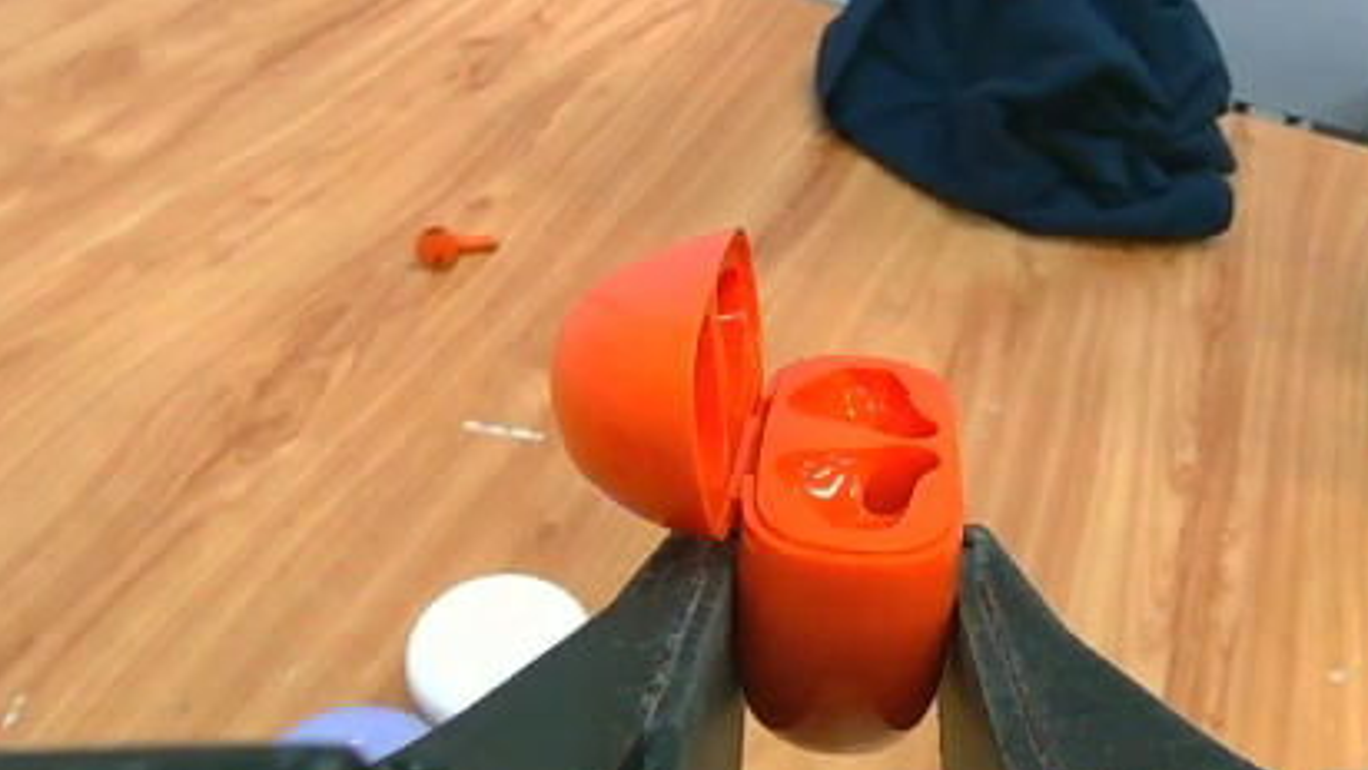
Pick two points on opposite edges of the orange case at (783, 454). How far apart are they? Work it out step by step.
True span: about 4.8 cm
Endpoints: (642, 259), (941, 674)
Span in pixels = sqrt((941 - 642)^2 + (674 - 259)^2) = 511 px
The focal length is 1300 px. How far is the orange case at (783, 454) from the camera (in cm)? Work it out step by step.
Depth = focal length * true span / span in pixels = 1300 * 4.8 / 511 = 12.2 cm
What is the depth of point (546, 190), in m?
0.538
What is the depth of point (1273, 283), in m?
0.558
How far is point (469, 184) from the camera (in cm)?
53.5
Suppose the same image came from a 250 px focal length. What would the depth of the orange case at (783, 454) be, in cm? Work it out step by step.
Depth = focal length * true span / span in pixels = 250 * 4.8 / 511 = 2.3 cm
